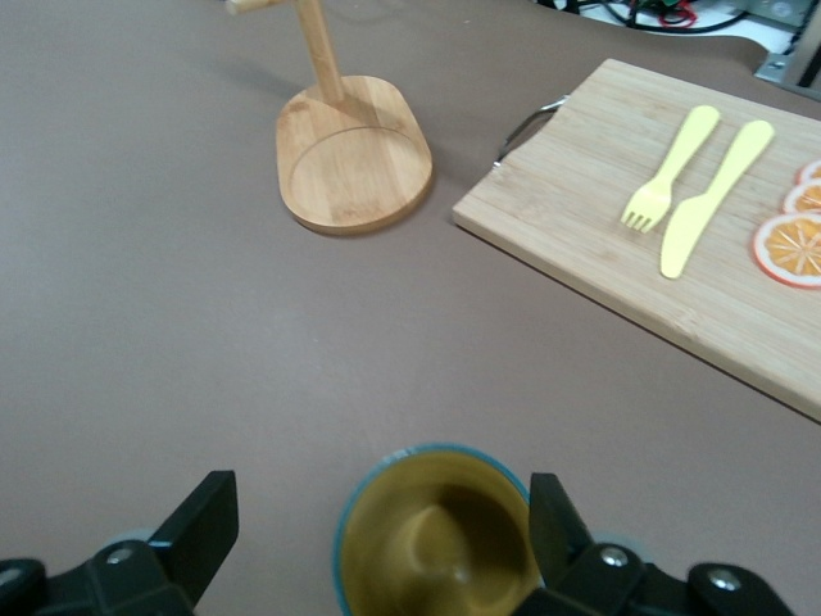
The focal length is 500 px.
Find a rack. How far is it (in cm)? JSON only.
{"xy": [353, 154], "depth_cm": 45.4}
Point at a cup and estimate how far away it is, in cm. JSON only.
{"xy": [438, 540], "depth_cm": 27.4}
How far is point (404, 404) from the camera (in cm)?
32.3
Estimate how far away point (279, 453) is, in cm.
31.6
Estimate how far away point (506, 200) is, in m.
0.387
